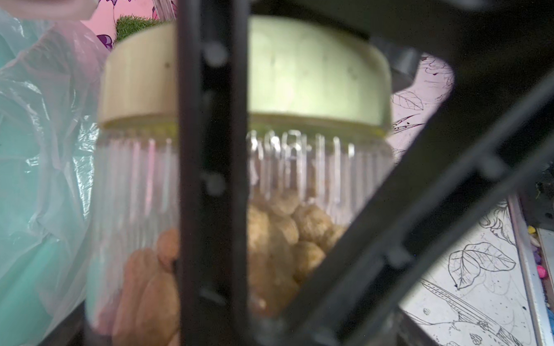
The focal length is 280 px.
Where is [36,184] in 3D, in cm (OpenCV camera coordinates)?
(-13.1, 0.6, 13.6)

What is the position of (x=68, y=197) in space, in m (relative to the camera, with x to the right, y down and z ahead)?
(-0.123, 0.014, 0.150)

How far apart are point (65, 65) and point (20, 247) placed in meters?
0.10

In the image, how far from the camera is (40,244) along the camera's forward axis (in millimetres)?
148

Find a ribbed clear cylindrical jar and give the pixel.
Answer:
(306, 163)

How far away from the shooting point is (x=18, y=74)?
4.59 inches

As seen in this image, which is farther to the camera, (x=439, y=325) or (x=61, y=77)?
(x=439, y=325)

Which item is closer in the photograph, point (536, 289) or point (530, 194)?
point (536, 289)

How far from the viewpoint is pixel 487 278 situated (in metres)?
0.32

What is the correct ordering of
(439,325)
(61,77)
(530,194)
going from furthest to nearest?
(530,194) → (439,325) → (61,77)

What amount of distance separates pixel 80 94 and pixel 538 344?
1.343 feet

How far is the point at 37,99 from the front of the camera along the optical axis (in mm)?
122

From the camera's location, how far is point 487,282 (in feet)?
1.05

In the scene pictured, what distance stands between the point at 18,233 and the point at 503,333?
38.5 cm

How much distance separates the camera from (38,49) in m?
0.13

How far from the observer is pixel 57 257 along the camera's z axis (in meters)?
0.16

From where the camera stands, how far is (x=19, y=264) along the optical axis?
0.15m

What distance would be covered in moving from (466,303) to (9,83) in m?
0.40
